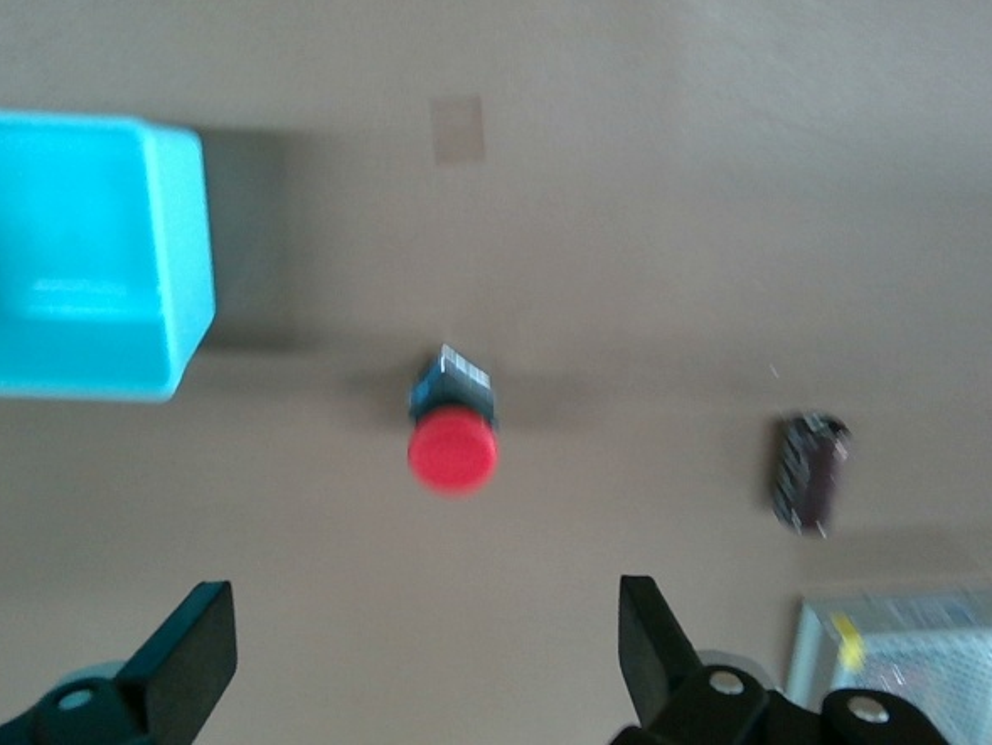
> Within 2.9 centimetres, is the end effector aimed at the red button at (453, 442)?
yes
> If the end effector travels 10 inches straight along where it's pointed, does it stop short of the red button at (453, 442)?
no
